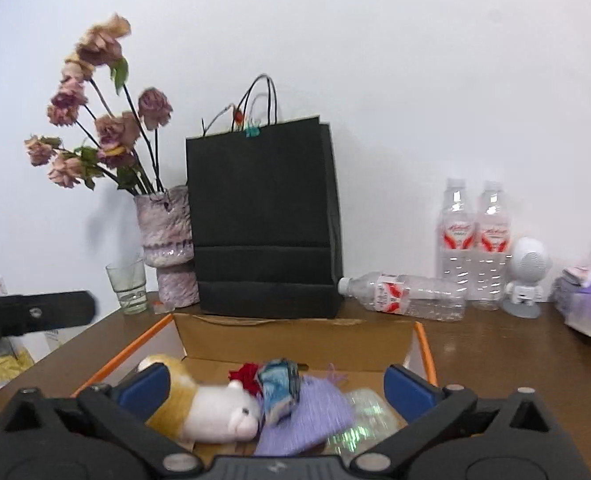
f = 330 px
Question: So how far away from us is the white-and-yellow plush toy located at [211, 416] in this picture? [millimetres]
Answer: 253 mm

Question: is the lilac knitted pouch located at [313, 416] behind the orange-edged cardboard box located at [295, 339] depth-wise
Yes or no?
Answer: no

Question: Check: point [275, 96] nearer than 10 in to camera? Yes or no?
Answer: no

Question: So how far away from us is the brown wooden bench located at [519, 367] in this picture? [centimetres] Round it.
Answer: 34 cm

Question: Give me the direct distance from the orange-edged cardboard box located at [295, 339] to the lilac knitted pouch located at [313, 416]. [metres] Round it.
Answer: 0.17 m

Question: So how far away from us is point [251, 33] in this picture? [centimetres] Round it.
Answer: 58 cm

